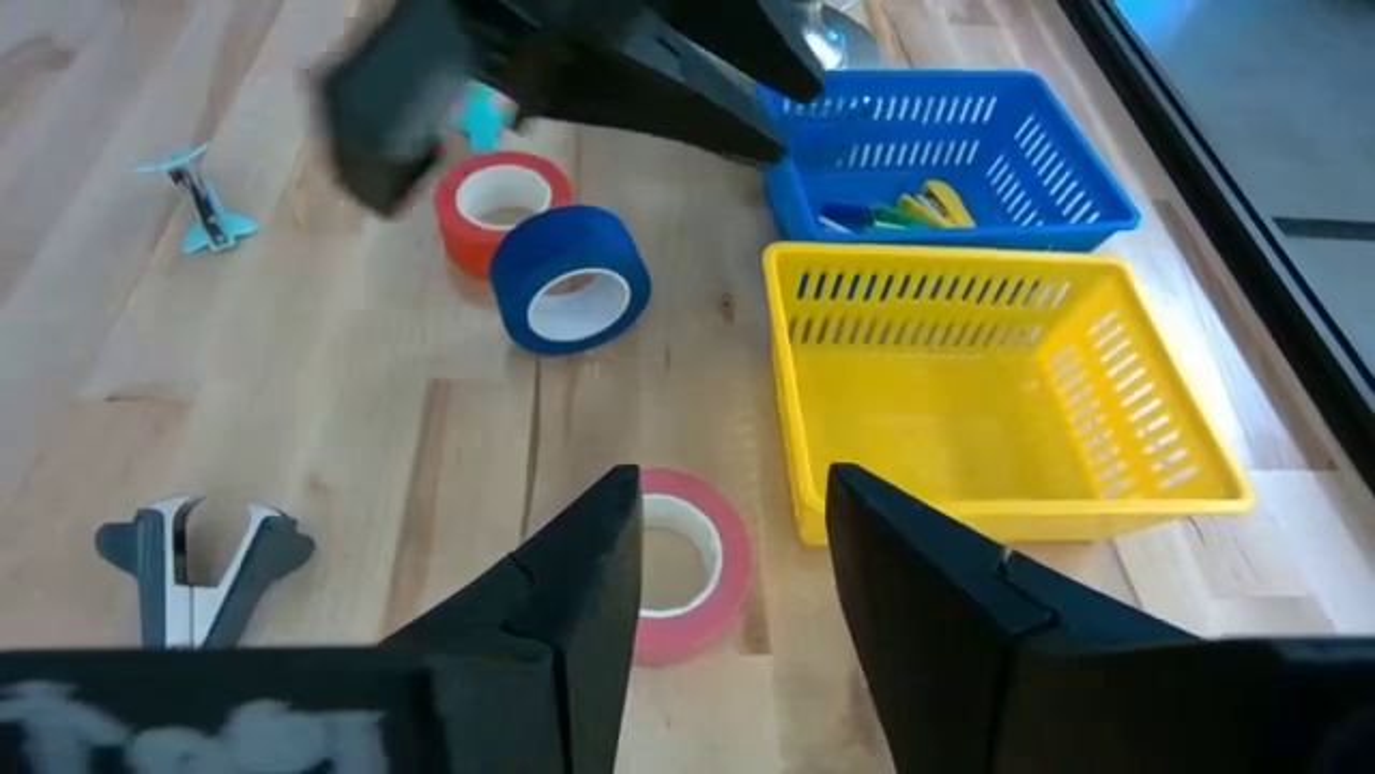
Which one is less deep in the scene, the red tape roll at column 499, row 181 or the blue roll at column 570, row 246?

The blue roll, I think.

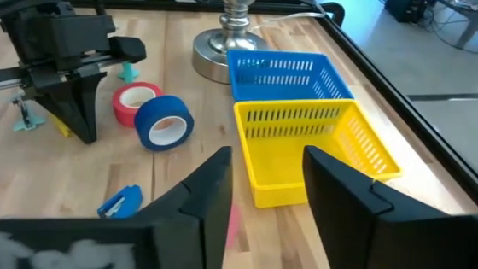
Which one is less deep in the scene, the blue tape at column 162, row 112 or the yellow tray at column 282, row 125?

The blue tape, I think.

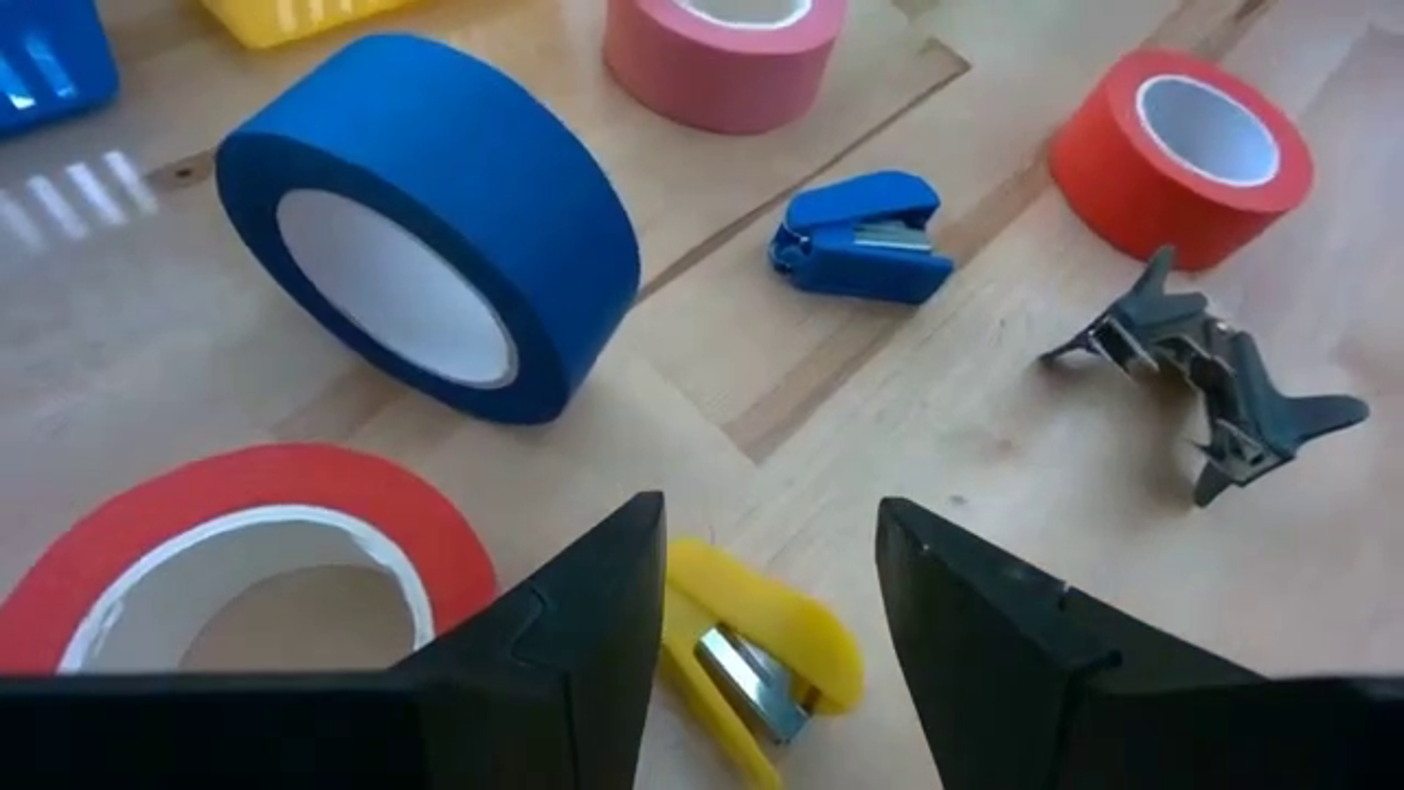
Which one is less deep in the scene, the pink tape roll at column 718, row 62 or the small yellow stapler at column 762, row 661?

The small yellow stapler, I think.

